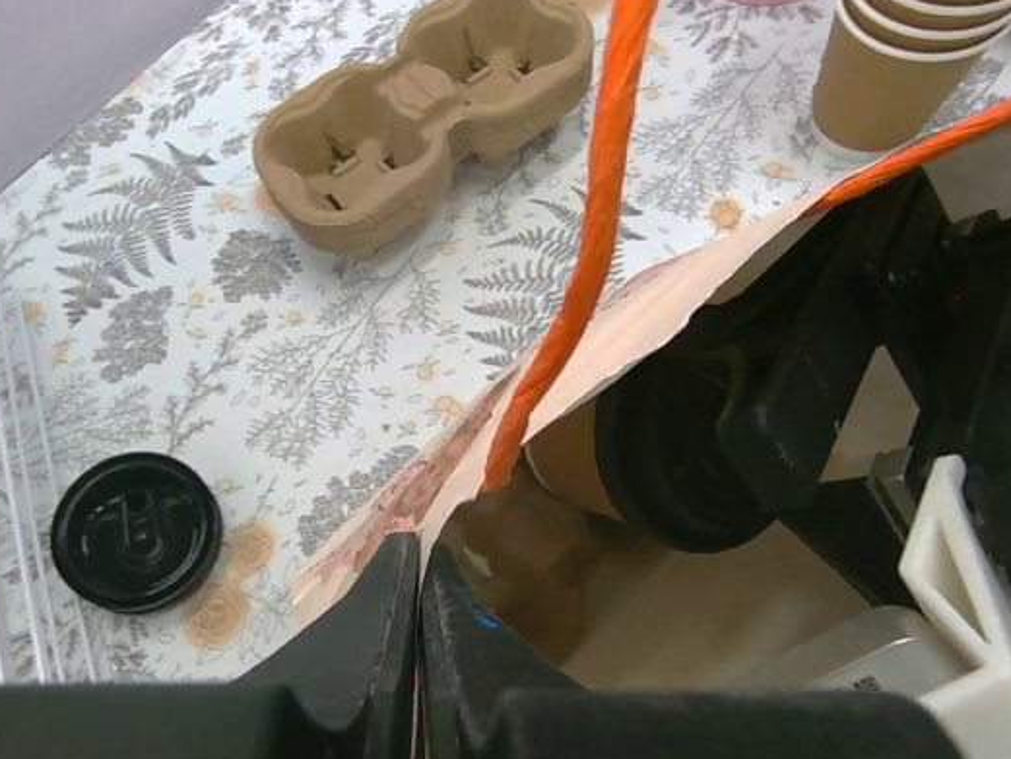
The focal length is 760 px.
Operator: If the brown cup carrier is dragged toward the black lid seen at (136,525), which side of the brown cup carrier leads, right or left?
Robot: left
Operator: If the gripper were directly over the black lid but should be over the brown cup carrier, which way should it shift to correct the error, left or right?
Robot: right
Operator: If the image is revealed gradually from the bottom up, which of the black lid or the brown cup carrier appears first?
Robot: the black lid
